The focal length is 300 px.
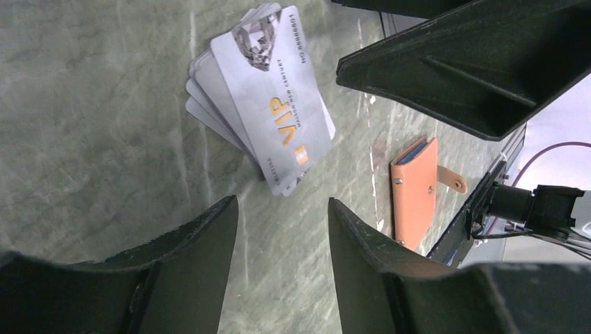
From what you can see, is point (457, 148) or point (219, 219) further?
point (457, 148)

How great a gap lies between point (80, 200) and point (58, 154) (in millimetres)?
19

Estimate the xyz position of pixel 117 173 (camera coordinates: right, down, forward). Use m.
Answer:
(-0.071, 0.002, 0.120)

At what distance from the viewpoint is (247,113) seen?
5.66 inches

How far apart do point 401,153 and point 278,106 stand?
17.5 centimetres

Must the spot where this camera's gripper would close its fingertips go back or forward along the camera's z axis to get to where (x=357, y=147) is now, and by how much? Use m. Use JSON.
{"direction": "forward", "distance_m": 0.087}

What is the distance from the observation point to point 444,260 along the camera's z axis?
0.477 m

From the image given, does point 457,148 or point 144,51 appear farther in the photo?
point 457,148

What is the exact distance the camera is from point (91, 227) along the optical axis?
118mm

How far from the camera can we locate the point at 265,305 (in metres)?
0.201

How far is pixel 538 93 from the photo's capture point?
12.1cm

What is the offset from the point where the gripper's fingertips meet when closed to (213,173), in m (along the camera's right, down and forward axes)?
(-0.035, -0.015, 0.002)

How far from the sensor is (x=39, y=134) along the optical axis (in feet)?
0.331

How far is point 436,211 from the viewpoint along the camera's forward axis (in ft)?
1.316

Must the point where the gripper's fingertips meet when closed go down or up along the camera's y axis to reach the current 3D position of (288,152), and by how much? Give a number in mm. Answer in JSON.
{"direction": "up", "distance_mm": 26}

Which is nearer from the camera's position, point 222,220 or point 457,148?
point 222,220

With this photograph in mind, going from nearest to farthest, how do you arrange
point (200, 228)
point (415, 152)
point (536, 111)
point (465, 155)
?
1. point (200, 228)
2. point (536, 111)
3. point (415, 152)
4. point (465, 155)

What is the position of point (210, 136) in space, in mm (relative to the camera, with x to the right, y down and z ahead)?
(-41, -16, 146)

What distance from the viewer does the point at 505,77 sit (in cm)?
12.4

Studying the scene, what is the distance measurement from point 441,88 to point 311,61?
7.9cm

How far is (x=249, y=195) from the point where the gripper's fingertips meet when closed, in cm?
2.9

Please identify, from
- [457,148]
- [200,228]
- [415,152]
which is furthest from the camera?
[457,148]

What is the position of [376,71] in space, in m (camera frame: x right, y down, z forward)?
(0.035, -0.042, 0.129)

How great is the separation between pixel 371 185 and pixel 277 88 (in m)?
0.146

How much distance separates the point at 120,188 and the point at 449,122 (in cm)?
14.6

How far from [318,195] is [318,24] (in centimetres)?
11.2

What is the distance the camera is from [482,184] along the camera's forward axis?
1.794 ft
